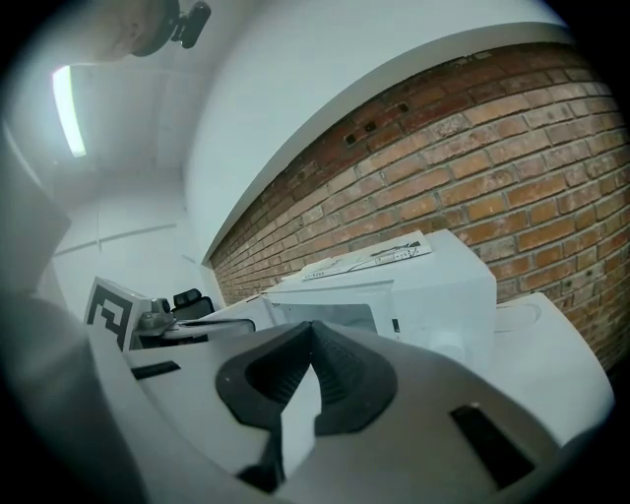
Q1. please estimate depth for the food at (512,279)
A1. I can't spot any food.

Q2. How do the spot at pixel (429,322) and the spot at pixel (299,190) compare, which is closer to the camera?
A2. the spot at pixel (429,322)

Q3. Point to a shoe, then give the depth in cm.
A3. I don't see a shoe.

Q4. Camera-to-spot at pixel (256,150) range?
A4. 51.4 centimeters

